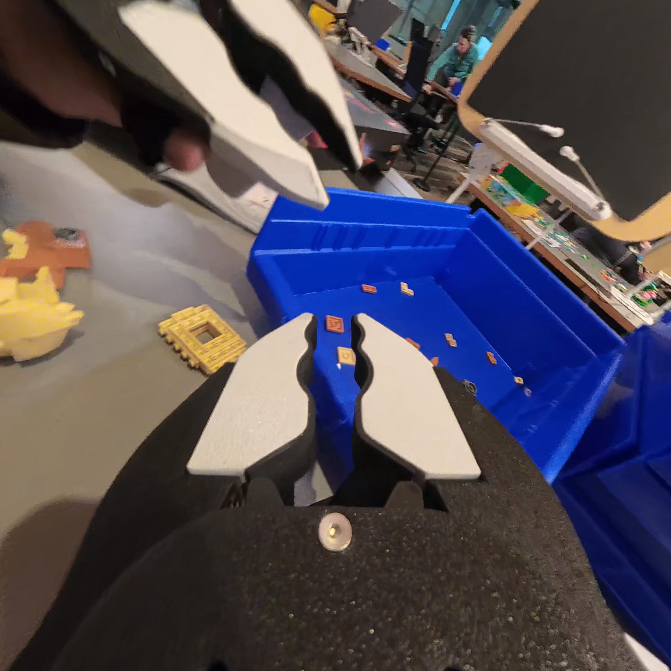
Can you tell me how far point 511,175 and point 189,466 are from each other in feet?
7.032

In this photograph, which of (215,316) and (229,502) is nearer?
(229,502)

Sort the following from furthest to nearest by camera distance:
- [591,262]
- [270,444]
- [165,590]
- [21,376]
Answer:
[591,262] > [21,376] > [270,444] > [165,590]

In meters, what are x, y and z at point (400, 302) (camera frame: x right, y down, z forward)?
(0.077, -0.039, 0.336)

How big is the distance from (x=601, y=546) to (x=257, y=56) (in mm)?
356

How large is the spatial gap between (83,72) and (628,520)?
0.380m

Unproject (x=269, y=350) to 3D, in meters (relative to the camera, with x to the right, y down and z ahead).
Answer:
(-0.023, 0.005, 0.101)

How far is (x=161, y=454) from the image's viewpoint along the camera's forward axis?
0.066 m

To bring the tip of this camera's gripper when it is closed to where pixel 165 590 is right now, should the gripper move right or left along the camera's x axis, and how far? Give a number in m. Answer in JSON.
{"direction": "left", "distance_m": 0.025}

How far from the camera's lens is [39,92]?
13.2 centimetres

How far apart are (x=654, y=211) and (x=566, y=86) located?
195 mm

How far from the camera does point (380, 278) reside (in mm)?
334

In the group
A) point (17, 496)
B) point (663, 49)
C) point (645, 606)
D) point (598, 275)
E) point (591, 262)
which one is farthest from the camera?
point (591, 262)

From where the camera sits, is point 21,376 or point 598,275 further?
point 598,275

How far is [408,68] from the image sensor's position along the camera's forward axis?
301.4cm

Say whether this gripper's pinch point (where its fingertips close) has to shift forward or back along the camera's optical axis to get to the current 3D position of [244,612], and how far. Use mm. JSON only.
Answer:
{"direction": "back", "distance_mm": 103}

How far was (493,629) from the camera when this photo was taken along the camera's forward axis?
0.132 ft

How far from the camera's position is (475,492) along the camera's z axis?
0.198 feet

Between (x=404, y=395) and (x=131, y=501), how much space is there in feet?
0.227

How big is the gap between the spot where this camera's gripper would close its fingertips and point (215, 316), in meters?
0.110

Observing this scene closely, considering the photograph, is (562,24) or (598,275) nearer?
(562,24)

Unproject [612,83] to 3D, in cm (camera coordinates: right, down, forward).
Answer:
(33.8, -30.8, 34.4)

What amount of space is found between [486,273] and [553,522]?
34.9 cm

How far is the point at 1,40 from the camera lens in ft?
0.380

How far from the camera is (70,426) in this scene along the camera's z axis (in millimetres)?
148

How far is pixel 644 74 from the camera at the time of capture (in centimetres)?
32.9

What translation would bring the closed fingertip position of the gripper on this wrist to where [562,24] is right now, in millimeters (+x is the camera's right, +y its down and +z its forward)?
(289, -387, 214)
